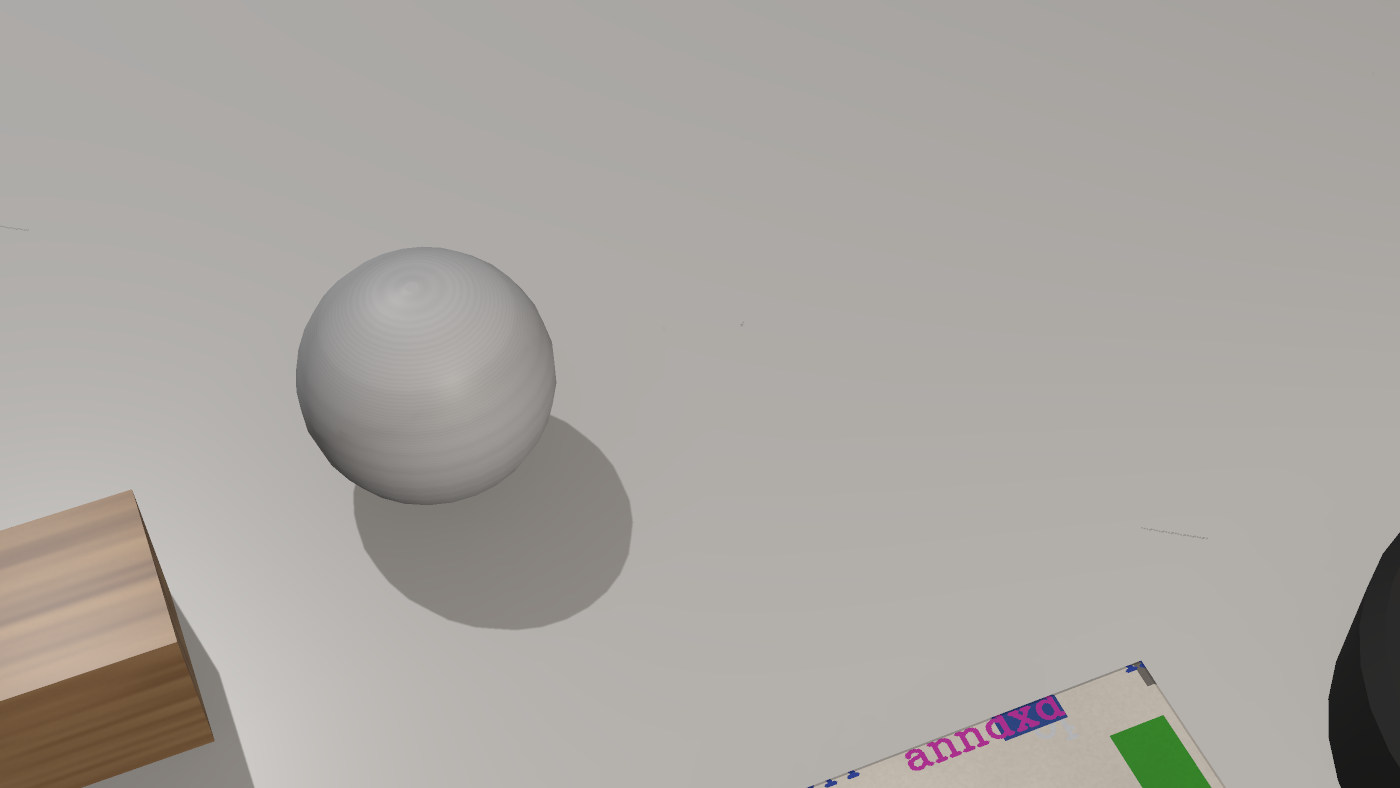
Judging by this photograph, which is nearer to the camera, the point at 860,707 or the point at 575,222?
the point at 860,707

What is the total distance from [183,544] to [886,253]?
18.5 cm

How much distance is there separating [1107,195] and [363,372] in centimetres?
20.8

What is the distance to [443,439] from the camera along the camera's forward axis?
0.415 meters

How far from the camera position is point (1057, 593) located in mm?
434

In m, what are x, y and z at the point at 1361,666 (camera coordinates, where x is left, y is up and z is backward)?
(-0.128, -0.053, -0.384)

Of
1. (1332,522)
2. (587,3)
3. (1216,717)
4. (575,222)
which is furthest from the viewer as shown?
(587,3)

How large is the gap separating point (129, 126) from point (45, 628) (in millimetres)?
193

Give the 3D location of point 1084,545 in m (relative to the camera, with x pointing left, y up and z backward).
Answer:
(-0.085, -0.034, -0.442)

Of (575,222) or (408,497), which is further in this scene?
(575,222)

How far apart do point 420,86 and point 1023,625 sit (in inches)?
9.08

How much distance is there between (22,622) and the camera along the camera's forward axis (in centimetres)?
38.8

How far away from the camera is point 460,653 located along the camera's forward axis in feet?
1.397

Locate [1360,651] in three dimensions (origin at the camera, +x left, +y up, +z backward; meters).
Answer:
(-0.128, -0.050, -0.387)

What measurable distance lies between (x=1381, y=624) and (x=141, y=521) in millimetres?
247

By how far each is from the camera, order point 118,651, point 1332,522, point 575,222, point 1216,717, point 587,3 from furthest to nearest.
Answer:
point 587,3 → point 575,222 → point 1332,522 → point 1216,717 → point 118,651

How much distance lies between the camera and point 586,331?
19.14 inches

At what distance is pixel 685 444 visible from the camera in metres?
0.463

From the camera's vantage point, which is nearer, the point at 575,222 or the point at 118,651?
the point at 118,651

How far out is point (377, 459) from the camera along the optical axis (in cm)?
41.9

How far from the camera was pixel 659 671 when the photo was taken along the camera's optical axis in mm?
422

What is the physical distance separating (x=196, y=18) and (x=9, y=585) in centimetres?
22.6

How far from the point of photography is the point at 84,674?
380 mm
